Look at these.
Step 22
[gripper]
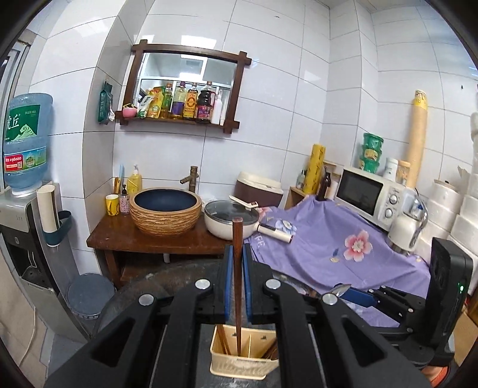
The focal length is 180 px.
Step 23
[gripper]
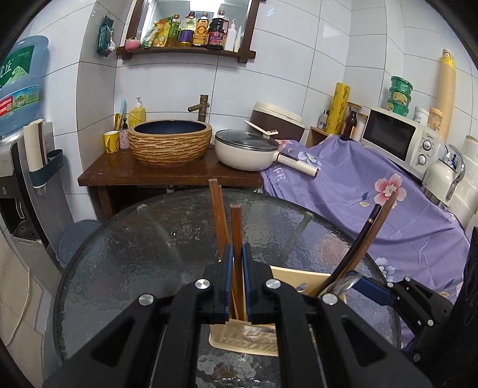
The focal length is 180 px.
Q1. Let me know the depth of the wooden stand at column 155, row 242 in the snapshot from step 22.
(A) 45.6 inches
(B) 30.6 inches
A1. (B) 30.6 inches

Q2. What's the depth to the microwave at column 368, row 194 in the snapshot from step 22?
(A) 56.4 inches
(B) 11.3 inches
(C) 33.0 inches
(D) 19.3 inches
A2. (C) 33.0 inches

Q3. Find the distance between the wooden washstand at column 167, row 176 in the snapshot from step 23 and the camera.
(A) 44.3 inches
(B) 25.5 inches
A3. (B) 25.5 inches

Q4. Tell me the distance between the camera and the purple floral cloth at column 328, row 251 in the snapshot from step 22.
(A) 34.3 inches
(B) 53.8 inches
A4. (A) 34.3 inches

